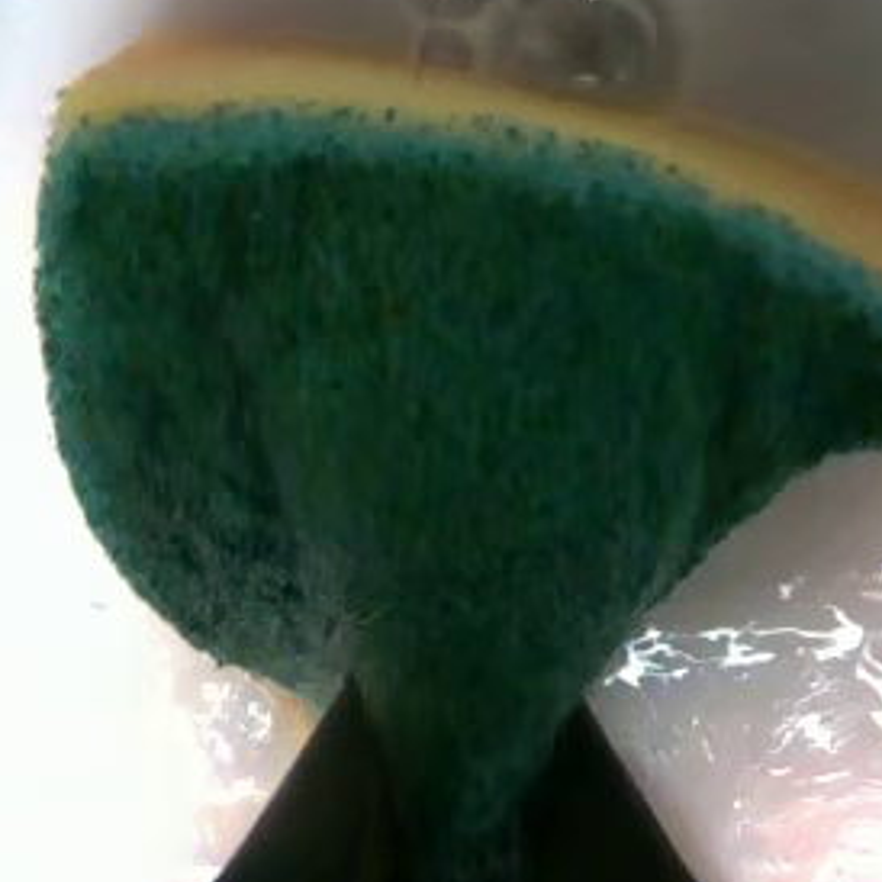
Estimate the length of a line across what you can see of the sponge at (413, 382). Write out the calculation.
Actual size ≈ 5.7 cm
Edges: (178, 629), (660, 124)
Size in the image = √((660 − 178)² + (629 − 124)²) = 698 px
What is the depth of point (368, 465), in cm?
7.3
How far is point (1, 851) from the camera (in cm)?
11.3
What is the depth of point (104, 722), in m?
0.105
